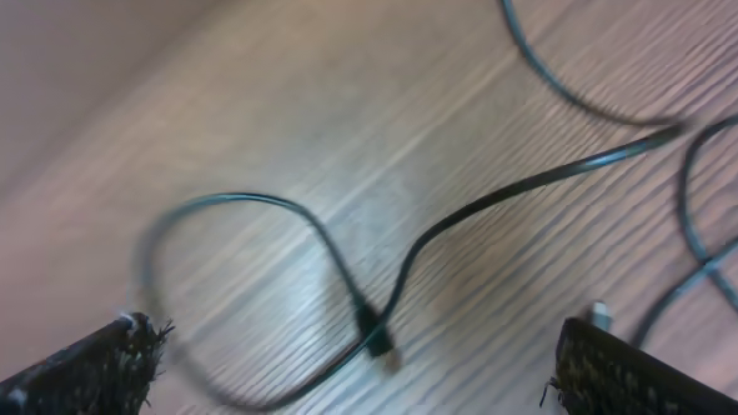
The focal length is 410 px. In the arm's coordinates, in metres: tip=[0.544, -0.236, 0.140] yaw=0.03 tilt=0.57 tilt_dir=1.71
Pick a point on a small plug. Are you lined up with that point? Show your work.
Small plug: at (375, 333)
Spot straight below the gripper: (379, 283)
Gap right in the picture ≈ -0.003 m
Gap up in the picture ≈ -0.028 m
Picture right, in the arm's axes = (cos(yaw), sin(yaw)) = (cos(0.03), sin(0.03)) = (1.000, 0.030)
Picture up, in the arm's axes = (-sin(yaw), cos(yaw)) = (-0.030, 1.000)
Move = gap right × picture right + gap up × picture up = -0.003 × (1.000, 0.030) + (-0.028) × (-0.030, 1.000) = (-0.002, -0.028) m
Goal = tip + move = (0.544, -0.236) + (-0.002, -0.028) = (0.542, -0.264) m
Length of the move = √((-0.002)² + (-0.028)²) = 0.028 m
Lined up (within 0.02 m)? 0.028 ≥ 0.02, so no
